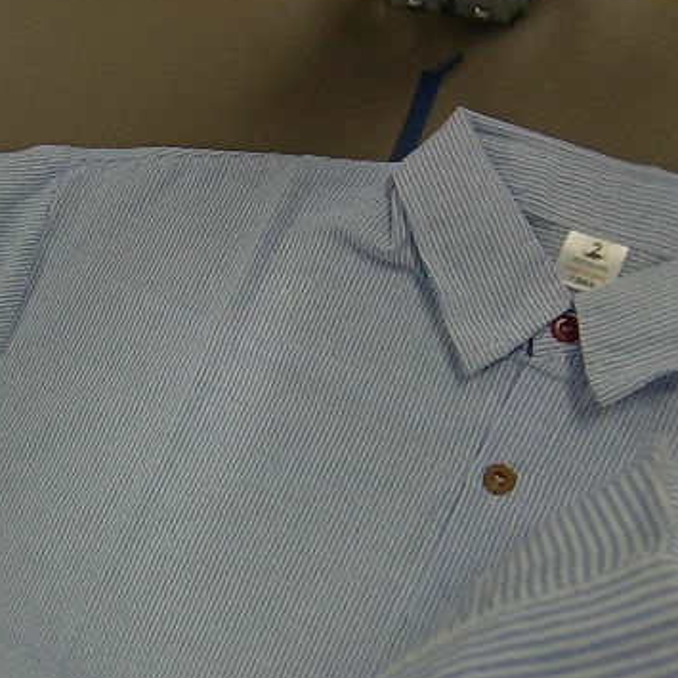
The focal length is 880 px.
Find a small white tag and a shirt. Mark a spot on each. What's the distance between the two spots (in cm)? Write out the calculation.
Small white tag: at (591, 260), depth ≈ 38.5 cm
Shirt: at (157, 415), depth ≈ 42.9 cm
Difference across the image ≈ 20.4 cm
Depth difference = 42.9 − 38.5 = 4.4 cm
Straight-line distance = √(difference across the image² + depth difference²) = √(20.4² + 4.4²) = 20.9 cm
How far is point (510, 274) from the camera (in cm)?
39.0
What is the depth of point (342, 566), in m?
0.391
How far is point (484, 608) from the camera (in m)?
0.188
